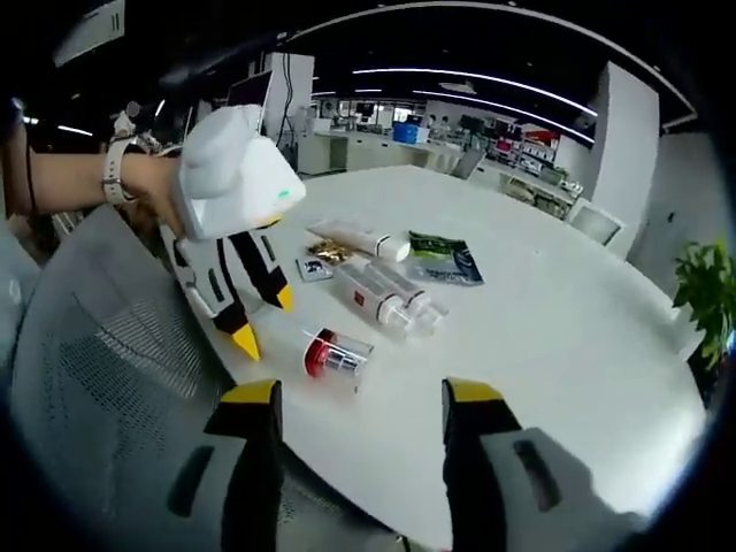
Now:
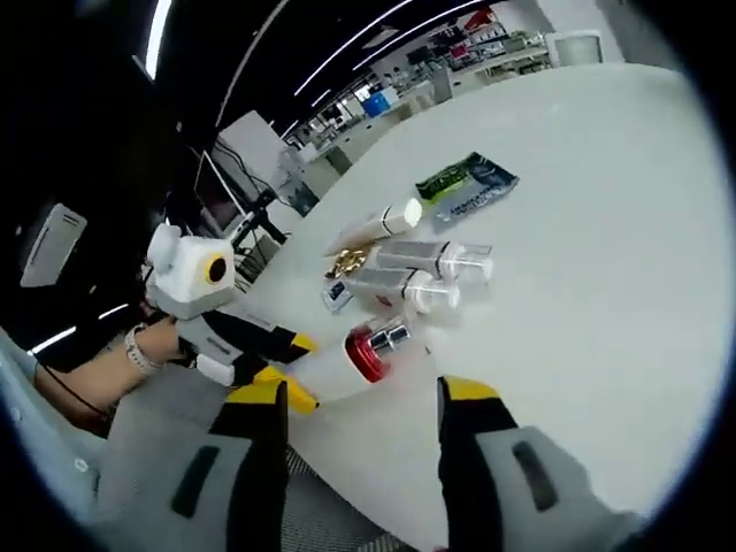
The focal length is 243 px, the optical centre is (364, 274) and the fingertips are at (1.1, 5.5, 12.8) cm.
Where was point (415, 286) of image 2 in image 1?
[390, 304]
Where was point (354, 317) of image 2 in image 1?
[323, 296]
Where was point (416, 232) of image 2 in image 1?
[396, 267]
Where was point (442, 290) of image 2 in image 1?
[405, 317]
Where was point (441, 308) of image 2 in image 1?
[396, 327]
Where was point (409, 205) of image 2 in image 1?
[404, 246]
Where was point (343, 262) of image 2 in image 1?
[325, 247]
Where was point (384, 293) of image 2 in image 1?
[365, 295]
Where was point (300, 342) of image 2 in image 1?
[282, 296]
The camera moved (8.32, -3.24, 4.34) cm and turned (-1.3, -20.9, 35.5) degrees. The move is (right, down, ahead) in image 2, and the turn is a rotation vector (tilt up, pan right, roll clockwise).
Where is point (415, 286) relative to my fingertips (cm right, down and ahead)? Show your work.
In image 1: (390, 304)
Lens distortion: small
Corrected for the turn = (390, 304) rotated by (1.3, 20.9, -35.5) degrees = (495, 250)
Disparity in x = 495 - 415 = 80 px
Pixels from centre = 495 - 364 = 131 px
Depth = (focal length · move right - pixels from centre · move ahead) / disparity = (243 · 8.32 - 131 · 4.34) / 80 = (2021.76 - 568.54) / 80 = 1453.22 / 80 = 18.2 cm
Right of the camera = (x - centre x) · depth / focal length = (415 - 364) · 18.2 / 243 = 3.8 cm
Down from the camera = (y - centre y) · depth / focal length = (286 - 274) · 18.2 / 243 = 0.9 cm
Offset = (right, down, depth) - fingertips = (3.8, 0.9, 18.2) - (1.1, 5.5, 12.8) = (2.7, -4.6, 5.4) cm
Between the fingers? no
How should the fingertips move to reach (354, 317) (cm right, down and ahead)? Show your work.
In image 1: (323, 296)
Lens distortion: small
Corrected for the turn = (323, 296) rotated by (1.3, 20.9, -35.5) degrees = (426, 284)
Disparity in x = 426 - 354 = 72 px
Pixels from centre = 426 - 364 = 62 px
Depth = (focal length · move right - pixels from centre · move ahead) / disparity = (243 · 8.32 - 62 · 4.34) / 72 = (2021.76 - 269.08) / 72 = 1752.68 / 72 = 24.3 cm
Right of the camera = (x - centre x) · depth / focal length = (354 - 364) · 24.3 / 243 = -1.0 cm
Down from the camera = (y - centre y) · depth / focal length = (317 - 274) · 24.3 / 243 = 4.3 cm
Offset = (right, down, depth) - fingertips = (-1.0, 4.3, 24.3) - (1.1, 5.5, 12.8) = (-2.1, -1.2, 11.5) cm
Between the fingers? no
